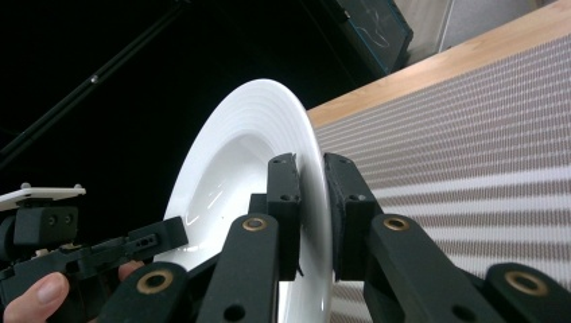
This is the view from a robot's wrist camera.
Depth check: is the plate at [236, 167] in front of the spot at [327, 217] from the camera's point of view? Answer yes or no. no
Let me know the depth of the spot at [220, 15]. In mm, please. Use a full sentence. Along the camera's viewing axis, the spot at [220, 15] is 1348 millimeters out.
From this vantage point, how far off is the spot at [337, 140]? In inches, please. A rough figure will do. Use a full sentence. The estimated depth of the spot at [337, 140] from the camera is 17 inches.
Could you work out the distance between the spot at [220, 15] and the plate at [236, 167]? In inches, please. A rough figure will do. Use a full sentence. The direct distance between the spot at [220, 15] and the plate at [236, 167] works out to 53 inches.
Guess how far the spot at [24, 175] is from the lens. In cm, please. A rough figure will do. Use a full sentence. From where the picture was taken, the spot at [24, 175] is about 90 centimeters away.
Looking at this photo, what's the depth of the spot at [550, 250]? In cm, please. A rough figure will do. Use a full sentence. Measured from the camera, the spot at [550, 250] is 17 centimeters away.
